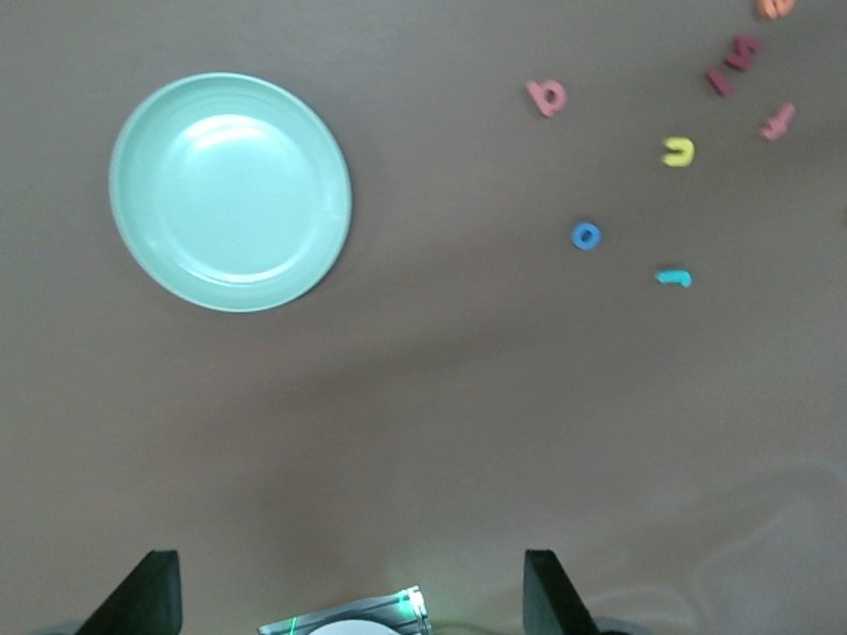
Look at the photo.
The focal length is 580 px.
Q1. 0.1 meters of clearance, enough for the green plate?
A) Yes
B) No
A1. B)

